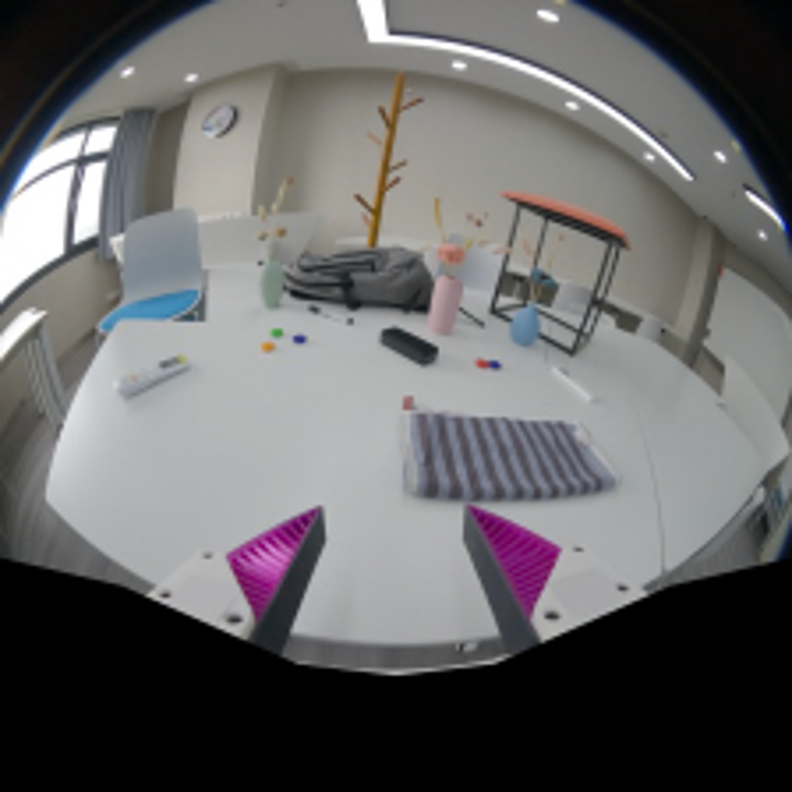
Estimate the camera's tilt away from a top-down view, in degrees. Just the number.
56

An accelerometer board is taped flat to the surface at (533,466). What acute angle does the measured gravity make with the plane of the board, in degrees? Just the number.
89

